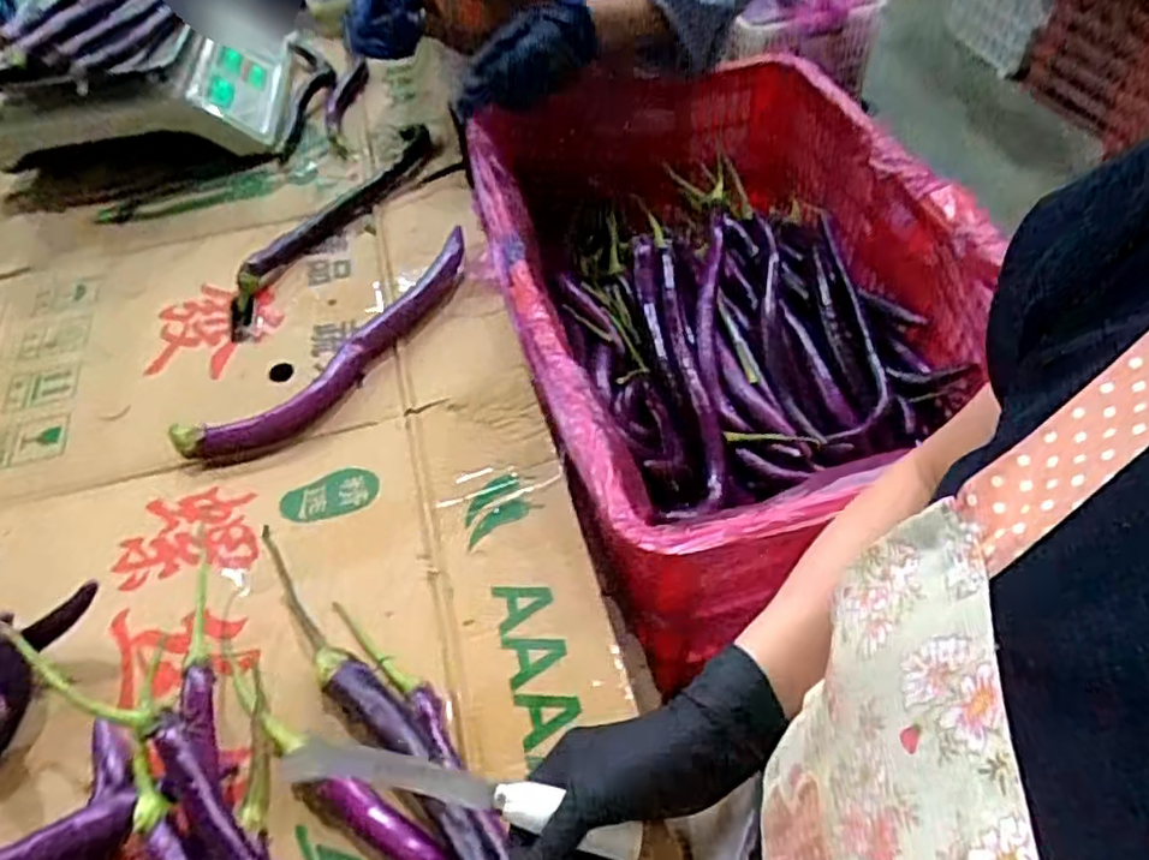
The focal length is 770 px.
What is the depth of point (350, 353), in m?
0.685
